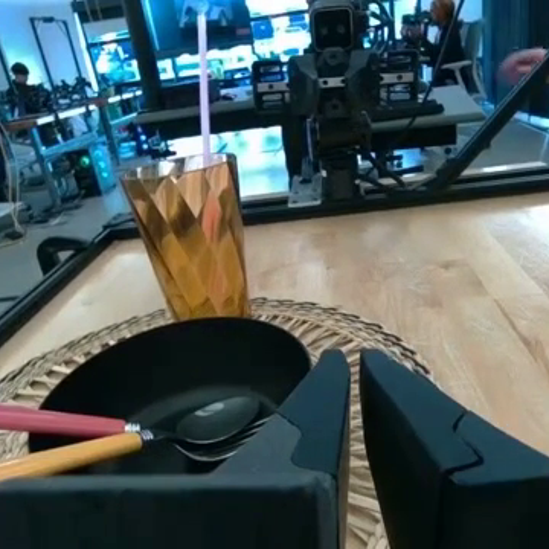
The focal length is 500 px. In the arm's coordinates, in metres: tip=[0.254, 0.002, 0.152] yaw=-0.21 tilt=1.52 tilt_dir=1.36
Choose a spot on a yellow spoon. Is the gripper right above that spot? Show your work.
Yellow spoon: pixel (25, 462)
Where the gripper would land: below the image
Offset right in the image ≈ -0.161 m
Offset up in the image ≈ 0.094 m
Image right, in the arm's axes = (cos(yaw), sin(yaw)) = (cos(-0.21), sin(-0.21)) = (0.978, -0.208)
Image up, in the arm's axes = (-sin(yaw), cos(yaw)) = (0.208, 0.978)
Move = offset right × image right + offset up × image up = -0.161 × (0.978, -0.208) + 0.094 × (0.208, 0.978) = (-0.138, 0.125) m
New position = tip + move = (0.254, 0.002) + (-0.138, 0.125) = (0.116, 0.127) m
Distance to move = √((-0.138)² + 0.125²) = 0.186 m
Lined up (within 0.02 m)? 0.186 ≥ 0.02, so no
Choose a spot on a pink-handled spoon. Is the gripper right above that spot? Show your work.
Pink-handled spoon: pixel (8, 417)
Where the gripper would land: below the image
Offset right in the image ≈ -0.178 m
Offset up in the image ≈ 0.115 m
Image right, in the arm's axes = (cos(yaw), sin(yaw)) = (cos(-0.21), sin(-0.21)) = (0.978, -0.208)
Image up, in the arm's axes = (-sin(yaw), cos(yaw)) = (0.208, 0.978)
Move = offset right × image right + offset up × image up = -0.178 × (0.978, -0.208) + 0.115 × (0.208, 0.978) = (-0.150, 0.149) m
New position = tip + move = (0.254, 0.002) + (-0.150, 0.149) = (0.104, 0.151) m
Distance to move = √((-0.150)² + 0.149²) = 0.211 m
Lined up (within 0.02 m)? 0.211 ≥ 0.02, so no
